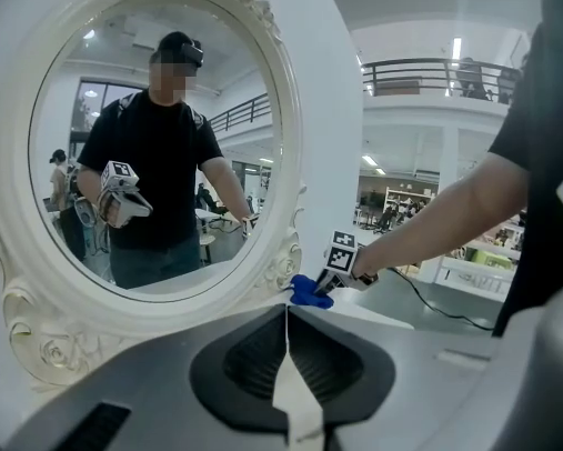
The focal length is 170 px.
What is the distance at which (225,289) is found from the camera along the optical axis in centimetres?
32.4

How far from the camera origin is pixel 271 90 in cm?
34.1

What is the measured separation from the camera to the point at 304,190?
1.529 ft

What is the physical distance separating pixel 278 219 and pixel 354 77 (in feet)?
3.38

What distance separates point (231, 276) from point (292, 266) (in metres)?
0.20

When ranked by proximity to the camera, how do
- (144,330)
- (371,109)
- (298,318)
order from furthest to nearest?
1. (371,109)
2. (144,330)
3. (298,318)

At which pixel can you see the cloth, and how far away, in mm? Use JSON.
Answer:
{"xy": [309, 291], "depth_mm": 465}

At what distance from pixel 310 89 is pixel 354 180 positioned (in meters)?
0.66

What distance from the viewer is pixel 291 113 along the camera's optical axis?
0.36 meters

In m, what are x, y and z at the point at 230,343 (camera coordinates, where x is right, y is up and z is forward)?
(-0.022, -0.051, 0.062)

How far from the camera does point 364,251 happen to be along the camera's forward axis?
362mm

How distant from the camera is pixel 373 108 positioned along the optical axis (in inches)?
87.33

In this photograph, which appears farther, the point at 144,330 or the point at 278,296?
the point at 278,296

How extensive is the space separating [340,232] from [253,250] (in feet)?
0.71

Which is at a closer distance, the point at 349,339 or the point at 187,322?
the point at 349,339

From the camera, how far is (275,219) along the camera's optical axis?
0.42 metres

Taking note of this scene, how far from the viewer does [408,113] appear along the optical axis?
77.33 inches

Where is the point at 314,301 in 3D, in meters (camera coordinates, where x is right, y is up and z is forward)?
(0.096, -0.221, 0.458)
